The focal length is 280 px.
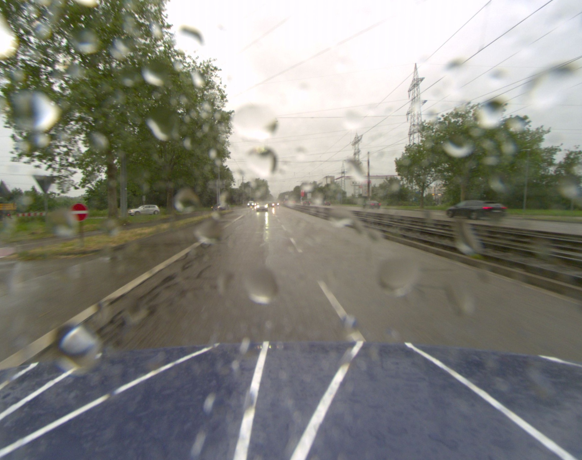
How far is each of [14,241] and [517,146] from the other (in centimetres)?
4728

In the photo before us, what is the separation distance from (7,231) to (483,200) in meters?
67.6

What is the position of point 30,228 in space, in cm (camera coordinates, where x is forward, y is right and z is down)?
(1810, -1845, -9)

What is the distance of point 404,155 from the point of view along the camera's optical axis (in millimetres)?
43490

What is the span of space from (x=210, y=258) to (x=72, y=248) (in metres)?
5.06

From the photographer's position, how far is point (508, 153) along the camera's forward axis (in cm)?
3243

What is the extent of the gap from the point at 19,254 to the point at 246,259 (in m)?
8.13

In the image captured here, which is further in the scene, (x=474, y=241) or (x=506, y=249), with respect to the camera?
(x=474, y=241)

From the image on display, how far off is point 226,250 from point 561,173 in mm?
60226

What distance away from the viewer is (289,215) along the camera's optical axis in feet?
93.0

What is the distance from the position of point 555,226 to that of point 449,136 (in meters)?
21.0

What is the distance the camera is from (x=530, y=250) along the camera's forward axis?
9452mm

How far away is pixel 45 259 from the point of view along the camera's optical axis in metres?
7.63

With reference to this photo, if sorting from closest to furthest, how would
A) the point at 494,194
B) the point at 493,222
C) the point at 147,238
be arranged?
the point at 147,238, the point at 493,222, the point at 494,194

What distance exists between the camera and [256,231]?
14558 millimetres

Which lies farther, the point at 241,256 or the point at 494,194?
the point at 494,194

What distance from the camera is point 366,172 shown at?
60693 mm

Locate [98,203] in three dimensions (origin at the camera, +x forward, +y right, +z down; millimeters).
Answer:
(50404, -37618, -5143)

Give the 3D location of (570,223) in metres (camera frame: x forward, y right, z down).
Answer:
(20.24, 18.38, -0.56)

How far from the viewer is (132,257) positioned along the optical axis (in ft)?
28.7

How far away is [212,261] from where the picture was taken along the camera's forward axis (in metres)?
7.65

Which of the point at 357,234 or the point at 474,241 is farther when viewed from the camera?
the point at 357,234

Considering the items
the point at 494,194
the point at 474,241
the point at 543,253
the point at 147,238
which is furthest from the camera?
the point at 494,194
